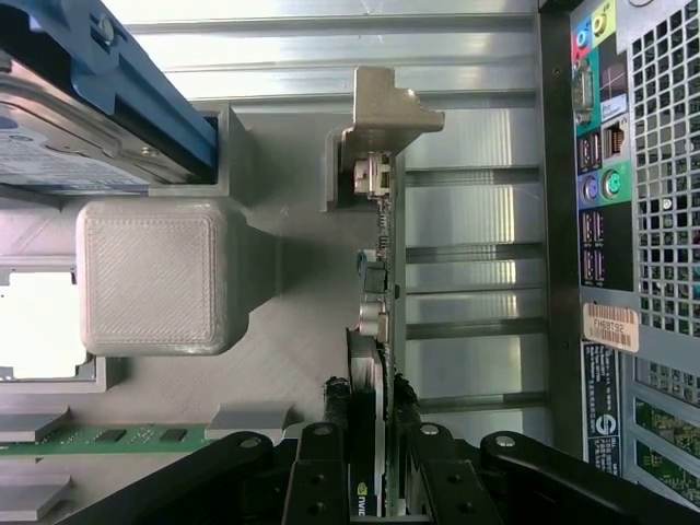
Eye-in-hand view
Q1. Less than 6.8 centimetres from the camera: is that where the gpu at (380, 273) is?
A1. Nope

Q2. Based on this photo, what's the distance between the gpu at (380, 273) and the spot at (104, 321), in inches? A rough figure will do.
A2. 4 inches

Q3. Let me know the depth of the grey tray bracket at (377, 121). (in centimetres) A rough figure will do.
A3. 11 centimetres

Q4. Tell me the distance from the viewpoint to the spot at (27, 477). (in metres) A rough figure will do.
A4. 0.21 metres

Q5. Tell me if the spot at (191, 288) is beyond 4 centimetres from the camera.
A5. Yep

